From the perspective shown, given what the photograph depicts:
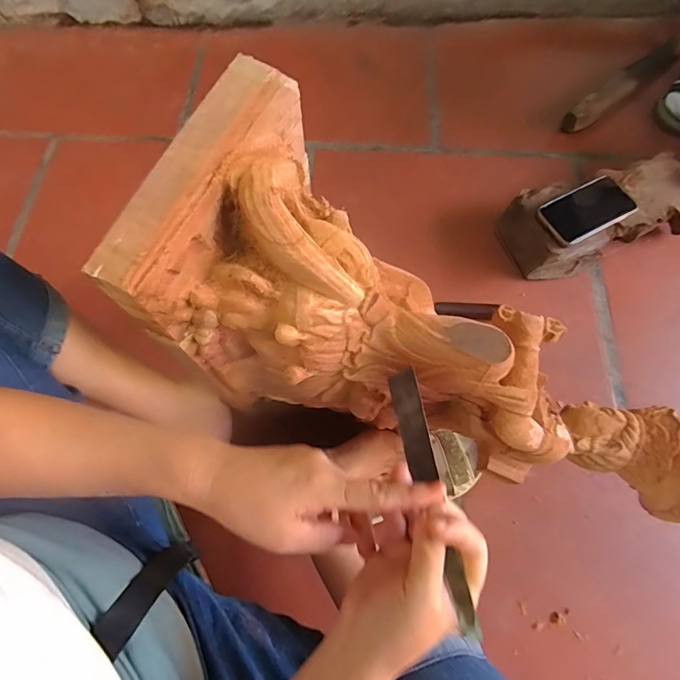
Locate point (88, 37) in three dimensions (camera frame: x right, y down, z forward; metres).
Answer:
(-0.568, -0.685, 0.961)

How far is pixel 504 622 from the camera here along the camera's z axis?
1.775 feet

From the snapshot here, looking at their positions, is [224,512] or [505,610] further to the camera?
[505,610]

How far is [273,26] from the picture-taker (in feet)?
3.157

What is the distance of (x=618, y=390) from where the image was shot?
0.645 m

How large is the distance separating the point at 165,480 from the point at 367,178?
676 mm

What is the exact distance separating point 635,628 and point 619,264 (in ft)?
1.798

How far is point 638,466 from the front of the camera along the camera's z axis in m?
0.424

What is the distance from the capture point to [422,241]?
2.482 ft

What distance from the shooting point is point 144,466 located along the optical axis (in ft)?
0.944

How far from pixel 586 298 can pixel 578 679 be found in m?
0.529

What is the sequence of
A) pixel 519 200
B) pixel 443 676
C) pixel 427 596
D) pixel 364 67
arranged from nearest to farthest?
pixel 427 596 < pixel 443 676 < pixel 519 200 < pixel 364 67

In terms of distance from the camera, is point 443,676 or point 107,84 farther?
point 107,84

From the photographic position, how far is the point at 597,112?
0.799 m

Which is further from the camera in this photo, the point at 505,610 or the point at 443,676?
the point at 505,610

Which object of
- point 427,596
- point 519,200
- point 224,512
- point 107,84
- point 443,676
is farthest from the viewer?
point 107,84

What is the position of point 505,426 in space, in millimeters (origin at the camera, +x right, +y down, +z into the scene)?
(138, 72, 354)

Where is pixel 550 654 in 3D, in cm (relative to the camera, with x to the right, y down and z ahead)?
(26.1, 39.0, 52.5)

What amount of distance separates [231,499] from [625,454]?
0.381 metres

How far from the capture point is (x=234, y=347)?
0.372 m

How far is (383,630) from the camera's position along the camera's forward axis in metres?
0.250

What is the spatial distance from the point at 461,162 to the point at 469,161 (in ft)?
0.050

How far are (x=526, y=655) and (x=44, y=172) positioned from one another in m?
1.118
